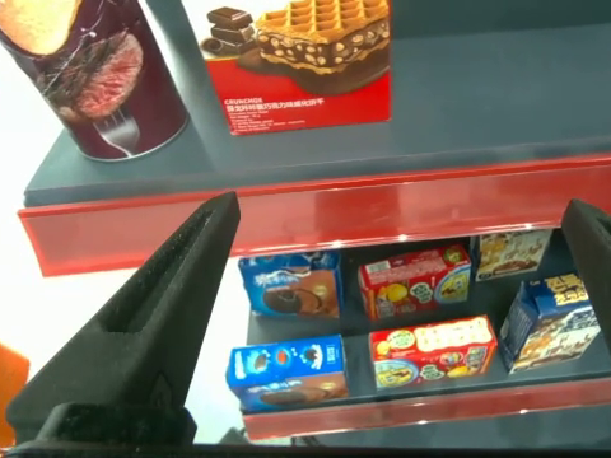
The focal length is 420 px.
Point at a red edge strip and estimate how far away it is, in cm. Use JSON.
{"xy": [522, 400], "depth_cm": 49.5}
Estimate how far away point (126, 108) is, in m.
0.20
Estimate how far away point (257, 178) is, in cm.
20.7
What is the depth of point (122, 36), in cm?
18.2
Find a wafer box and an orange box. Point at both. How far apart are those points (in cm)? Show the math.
Wafer box: pixel (295, 52), depth ≈ 19.5 cm
Orange box: pixel (437, 350), depth ≈ 45.1 cm
Difference across the image ≈ 23.7 cm
Depth difference = 45.1 - 19.5 = 25.6 cm
Straight-line distance = sqrt(difference across the image^2 + depth difference^2) = sqrt(23.7^2 + 25.6^2) = 34.9 cm
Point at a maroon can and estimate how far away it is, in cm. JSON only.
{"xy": [80, 42], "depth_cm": 17.4}
